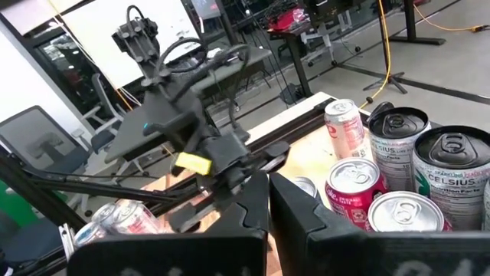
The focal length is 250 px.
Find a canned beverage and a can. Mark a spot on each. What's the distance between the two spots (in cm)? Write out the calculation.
Canned beverage: at (342, 116), depth: about 45.7 cm
Can: at (396, 126), depth: about 24.4 cm
Difference in the image plane: about 3.8 cm
Depth difference = 45.7 - 24.4 = 21.3 cm
Straight-line distance = sqrt(difference in the image plane^2 + depth difference^2) = sqrt(3.8^2 + 21.3^2) = 21.6 cm
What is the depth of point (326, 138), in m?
0.617
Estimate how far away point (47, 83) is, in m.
2.820
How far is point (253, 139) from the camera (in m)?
0.735
